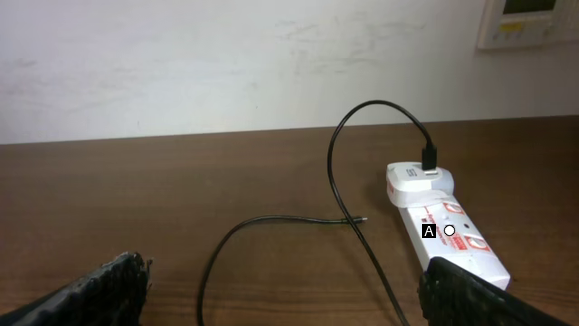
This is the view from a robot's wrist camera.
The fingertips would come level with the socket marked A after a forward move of 173 mm.
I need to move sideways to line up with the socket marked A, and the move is 166 mm right.
